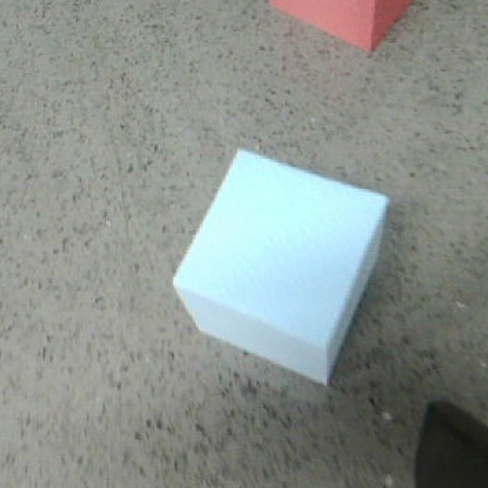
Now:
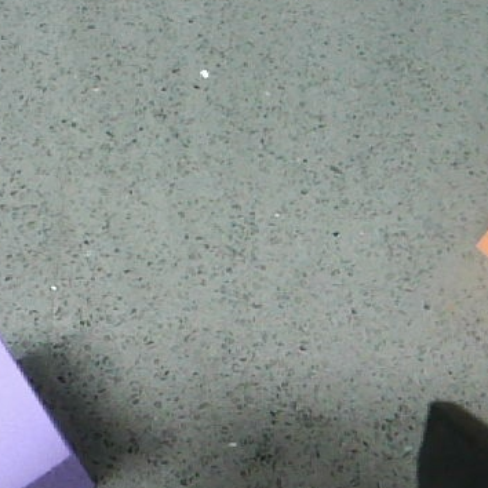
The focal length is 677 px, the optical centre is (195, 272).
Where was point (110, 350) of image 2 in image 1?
out of view
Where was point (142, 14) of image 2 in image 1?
hidden
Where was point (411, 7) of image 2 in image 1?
out of view
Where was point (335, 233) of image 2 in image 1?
out of view
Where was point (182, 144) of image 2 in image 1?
[283, 423]
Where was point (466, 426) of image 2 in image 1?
on the gripper
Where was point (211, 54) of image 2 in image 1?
hidden
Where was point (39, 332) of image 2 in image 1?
out of view
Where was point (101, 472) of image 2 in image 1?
out of view
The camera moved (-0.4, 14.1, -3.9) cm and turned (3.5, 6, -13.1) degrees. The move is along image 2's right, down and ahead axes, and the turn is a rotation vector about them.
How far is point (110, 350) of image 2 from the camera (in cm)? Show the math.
Match in image 1: out of view, so can't triangulate
Estimated depth: about 27.0 cm
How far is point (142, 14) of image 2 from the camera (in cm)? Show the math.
Match in image 1: hidden, so can't triangulate
Estimated depth: about 34.8 cm
